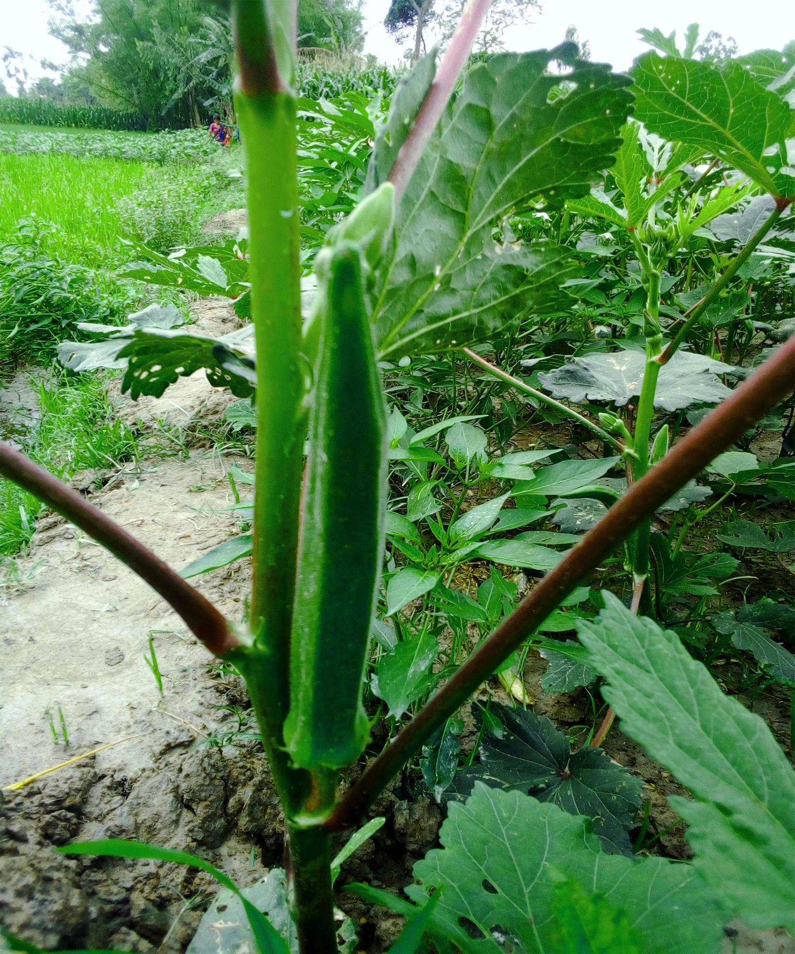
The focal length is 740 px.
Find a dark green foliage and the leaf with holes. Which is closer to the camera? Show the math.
Dark green foliage: at (554, 773), depth ≈ 39.8 cm
Leaf with holes: at (485, 187), depth ≈ 26.2 cm
Depths: 26.2 < 39.8
Closer to the camera: leaf with holes
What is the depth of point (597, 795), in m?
0.385
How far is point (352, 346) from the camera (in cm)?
20.6
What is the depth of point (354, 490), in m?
0.222
